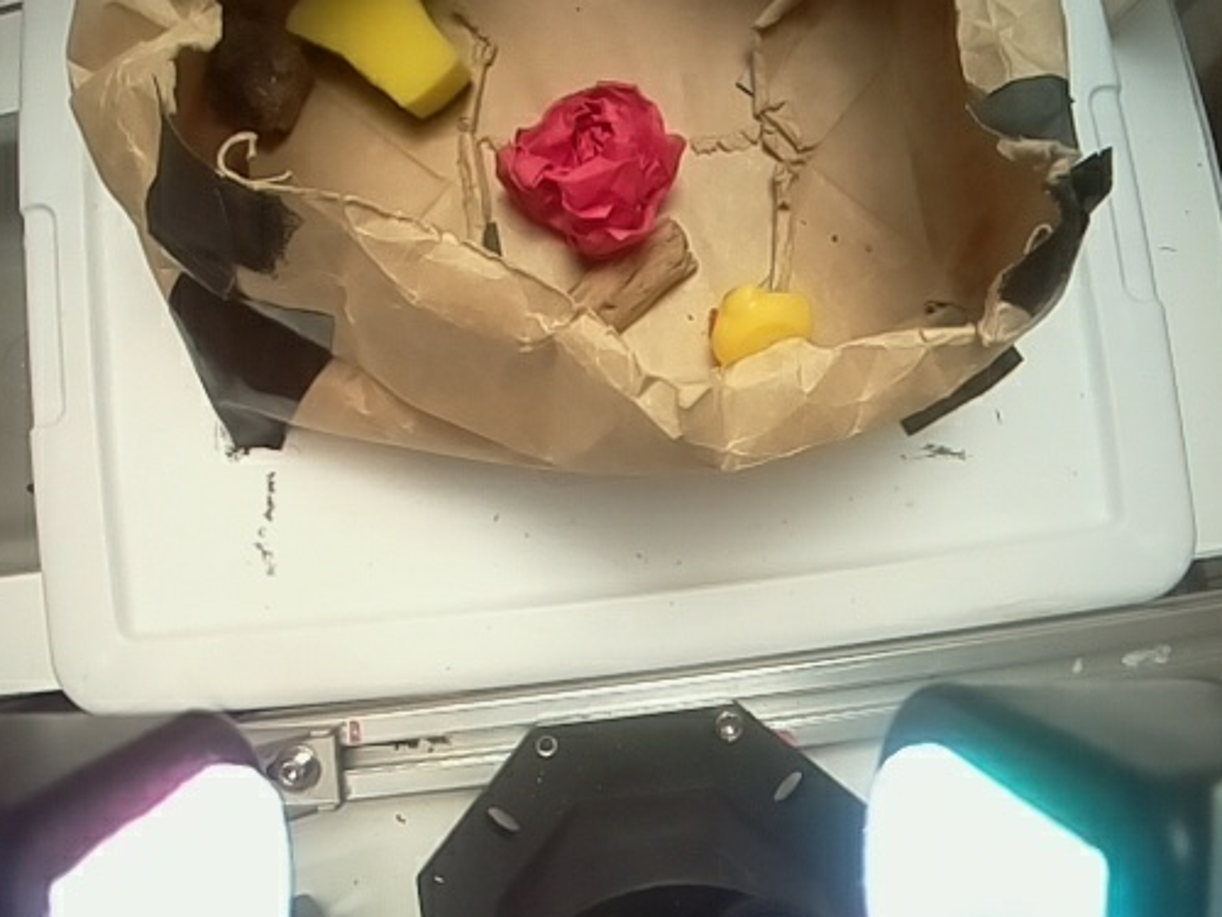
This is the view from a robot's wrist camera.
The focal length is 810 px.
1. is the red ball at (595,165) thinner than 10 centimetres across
Yes.
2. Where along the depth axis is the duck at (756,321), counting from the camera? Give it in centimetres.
Approx. 26.3 centimetres.
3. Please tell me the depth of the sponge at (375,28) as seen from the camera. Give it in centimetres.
Approx. 26.3 centimetres.
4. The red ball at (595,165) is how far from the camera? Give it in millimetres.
Approx. 247 millimetres.
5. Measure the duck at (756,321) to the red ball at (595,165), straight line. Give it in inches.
Approx. 2.8 inches.
